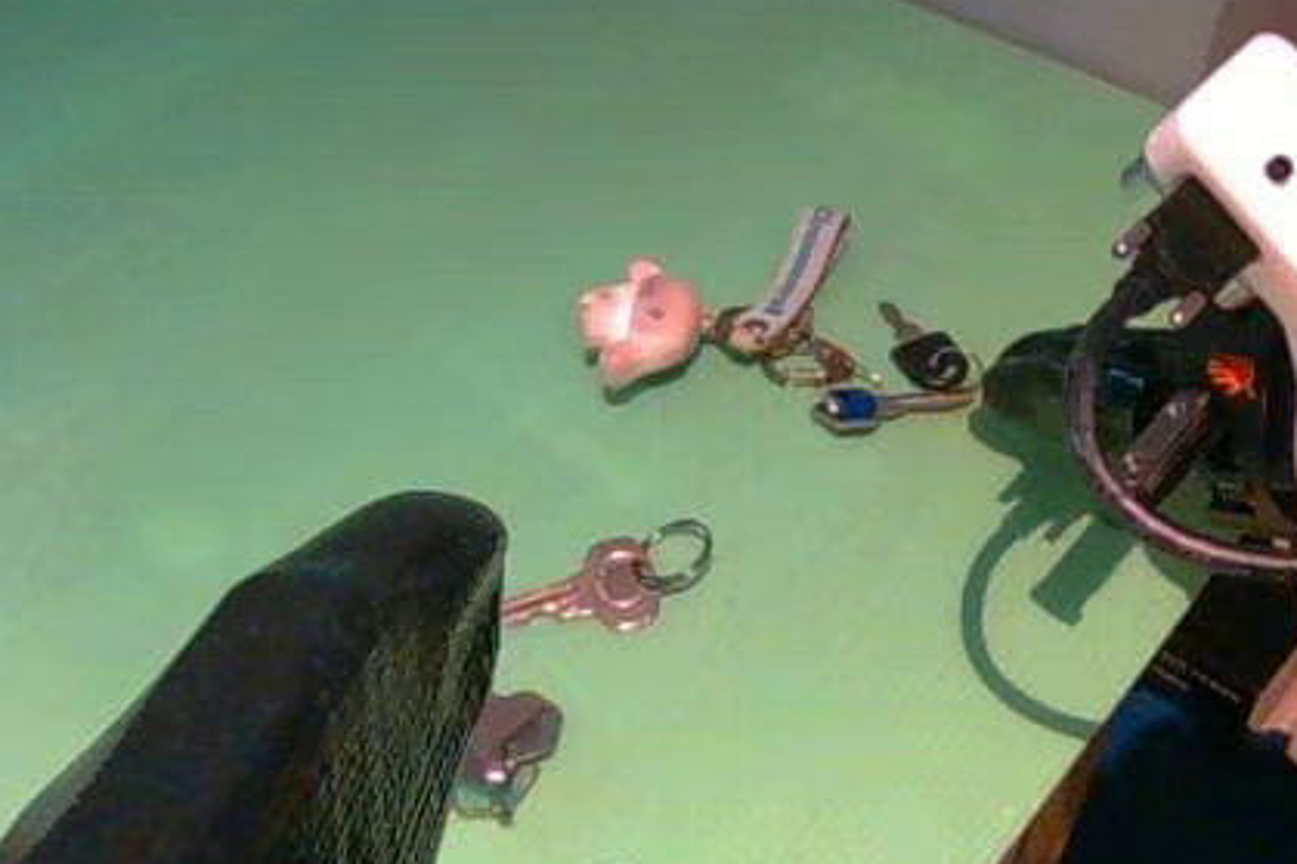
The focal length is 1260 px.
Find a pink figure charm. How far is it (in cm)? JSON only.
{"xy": [642, 320], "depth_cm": 37.5}
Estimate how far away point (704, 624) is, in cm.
33.3
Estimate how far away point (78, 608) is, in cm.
32.9
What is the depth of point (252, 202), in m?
0.44
